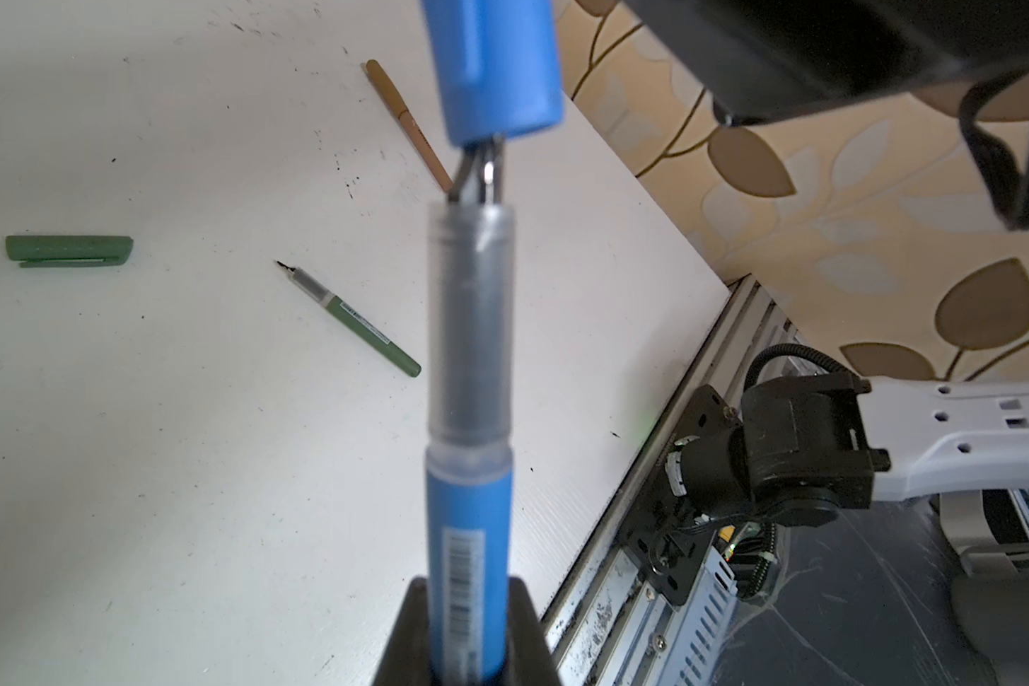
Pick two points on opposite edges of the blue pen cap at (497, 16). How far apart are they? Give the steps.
Real size ≈ 1.5 cm
Edges: (428, 31), (552, 5)
Apparent size = √((552 − 428)² + (31 − 5)²) = 127 px
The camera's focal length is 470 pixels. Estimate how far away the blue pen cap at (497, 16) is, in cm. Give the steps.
Distance = focal length × real size ÷ apparent size = 470 × 1.5 ÷ 127 = 5.6 cm
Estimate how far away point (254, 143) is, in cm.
36.7
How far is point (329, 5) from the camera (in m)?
0.463
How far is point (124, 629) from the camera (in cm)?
23.3
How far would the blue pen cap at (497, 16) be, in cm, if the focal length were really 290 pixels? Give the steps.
Distance = focal length × real size ÷ apparent size = 290 × 1.5 ÷ 127 = 3.4 cm
